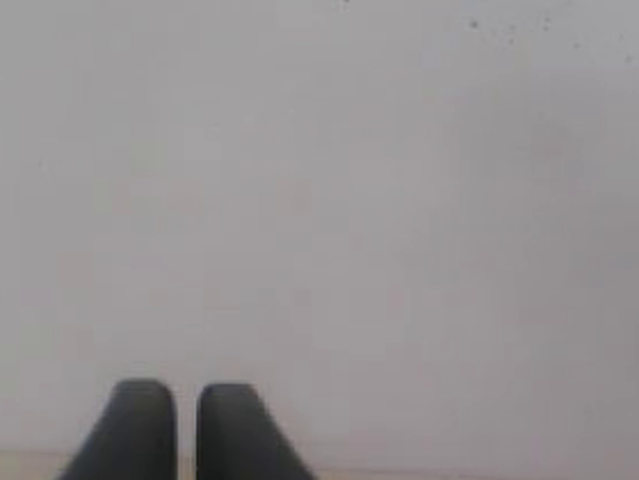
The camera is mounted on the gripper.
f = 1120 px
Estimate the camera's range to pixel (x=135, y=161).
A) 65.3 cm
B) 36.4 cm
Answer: A
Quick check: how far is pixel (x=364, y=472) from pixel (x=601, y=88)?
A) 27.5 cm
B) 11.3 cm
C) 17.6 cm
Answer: A
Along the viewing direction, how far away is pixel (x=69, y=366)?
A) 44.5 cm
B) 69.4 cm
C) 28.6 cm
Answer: B
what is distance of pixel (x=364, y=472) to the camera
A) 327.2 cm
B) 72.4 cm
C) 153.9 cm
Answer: B
